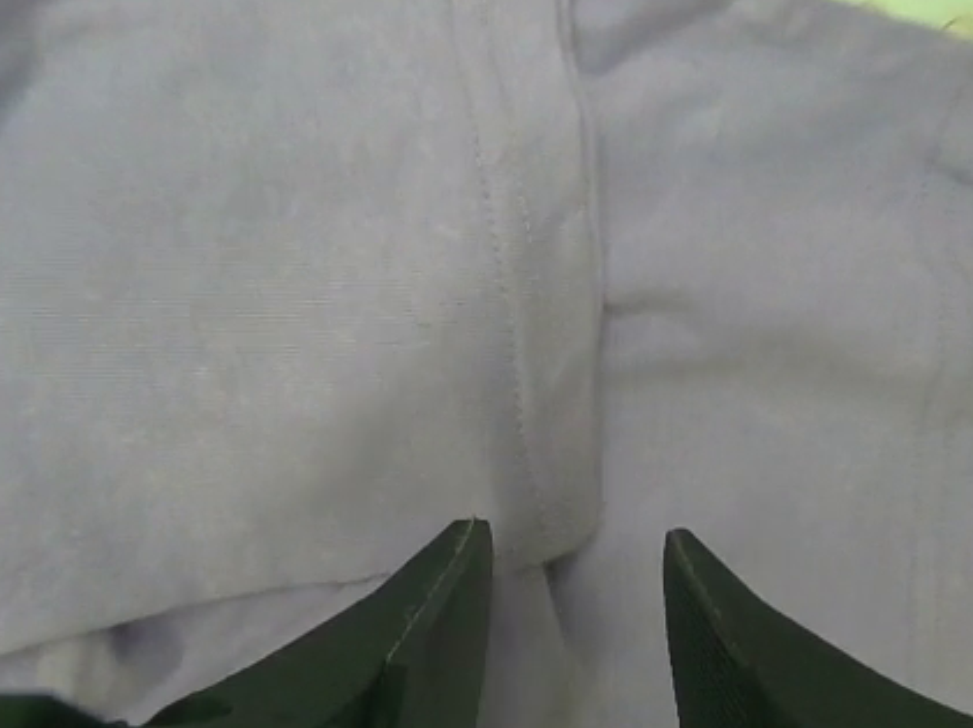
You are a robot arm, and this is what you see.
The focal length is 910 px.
Prompt: Can you tell me the distance from the gripper's fingers to the fabric located at (814, 324)?
Response: 3.0 inches.

